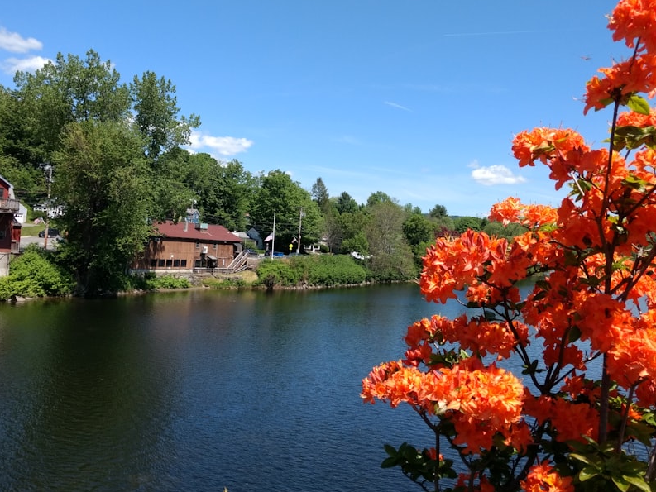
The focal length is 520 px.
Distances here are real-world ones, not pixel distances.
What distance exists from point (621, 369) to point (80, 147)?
36.1 meters

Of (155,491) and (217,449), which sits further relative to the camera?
(217,449)

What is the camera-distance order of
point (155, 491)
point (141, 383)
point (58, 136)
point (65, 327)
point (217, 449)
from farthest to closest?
point (58, 136) → point (65, 327) → point (141, 383) → point (217, 449) → point (155, 491)

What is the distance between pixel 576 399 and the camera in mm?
4387

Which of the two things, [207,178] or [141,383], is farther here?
[207,178]

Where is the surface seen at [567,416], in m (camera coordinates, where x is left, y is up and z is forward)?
(-1.71, -1.22, 3.84)

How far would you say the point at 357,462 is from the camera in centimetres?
1335

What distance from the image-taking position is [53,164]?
124 ft

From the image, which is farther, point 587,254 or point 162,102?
point 162,102

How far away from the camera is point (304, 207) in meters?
71.4

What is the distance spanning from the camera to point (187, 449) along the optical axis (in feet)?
45.1

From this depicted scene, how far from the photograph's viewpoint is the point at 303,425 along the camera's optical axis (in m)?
15.7

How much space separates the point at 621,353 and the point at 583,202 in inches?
47.3

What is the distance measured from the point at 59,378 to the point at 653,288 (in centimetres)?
1863

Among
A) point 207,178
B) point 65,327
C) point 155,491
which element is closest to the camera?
point 155,491

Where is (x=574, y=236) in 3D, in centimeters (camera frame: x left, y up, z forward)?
(-177, 7, 380)

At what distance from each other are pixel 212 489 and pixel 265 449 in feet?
7.45

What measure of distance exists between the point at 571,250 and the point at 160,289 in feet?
135

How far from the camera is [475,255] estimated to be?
12.8 ft

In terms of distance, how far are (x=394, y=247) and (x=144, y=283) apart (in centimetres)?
3147

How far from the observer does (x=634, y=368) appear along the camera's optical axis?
9.95 ft

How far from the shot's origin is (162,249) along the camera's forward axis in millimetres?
46694

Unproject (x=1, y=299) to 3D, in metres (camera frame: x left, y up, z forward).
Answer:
(19.80, -3.24, 31.54)
